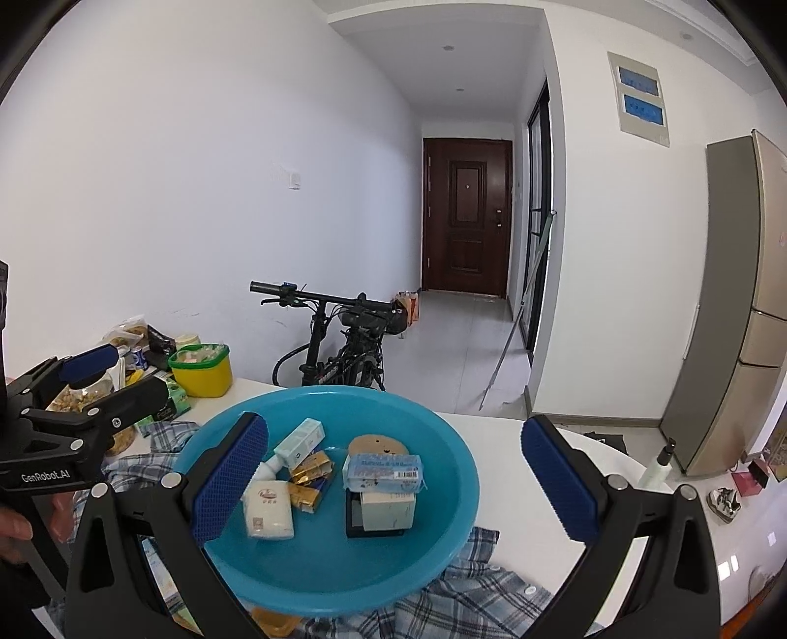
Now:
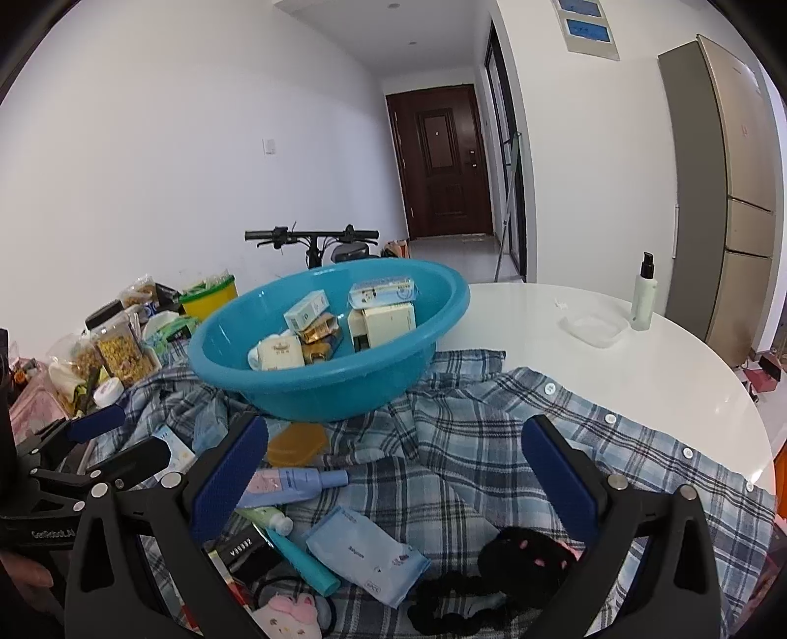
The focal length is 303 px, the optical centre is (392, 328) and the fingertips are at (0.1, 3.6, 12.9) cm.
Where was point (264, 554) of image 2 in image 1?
out of view
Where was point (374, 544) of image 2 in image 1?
out of view
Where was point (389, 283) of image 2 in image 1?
[394, 473]
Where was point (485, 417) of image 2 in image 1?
[461, 618]
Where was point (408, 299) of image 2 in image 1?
[412, 492]
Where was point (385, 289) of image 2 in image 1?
[389, 481]
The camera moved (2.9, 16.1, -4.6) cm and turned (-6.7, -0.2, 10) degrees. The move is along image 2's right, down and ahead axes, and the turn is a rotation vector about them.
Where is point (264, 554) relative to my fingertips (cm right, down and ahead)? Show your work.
Match in image 1: out of view, so can't triangulate
Estimated depth ≈ 15.8 cm
Right of the camera ≈ -9.2 cm
Down from the camera ≈ 16.3 cm
From the fingertips = (right, down, depth) - fingertips = (-9.2, 16.3, 15.8) - (0.1, 3.6, 12.9) = (-9.3, 12.7, 2.9) cm
Would closing now pinch that exact spot? no
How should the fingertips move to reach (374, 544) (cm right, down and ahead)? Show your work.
Match in image 1: out of view, so can't triangulate
Estimated depth ≈ 16.0 cm
Right of the camera ≈ -1.2 cm
Down from the camera ≈ 14.0 cm
From the fingertips = (right, down, depth) - fingertips = (-1.2, 14.0, 16.0) - (0.1, 3.6, 12.9) = (-1.3, 10.4, 3.1) cm
Would closing now pinch that exact spot? no
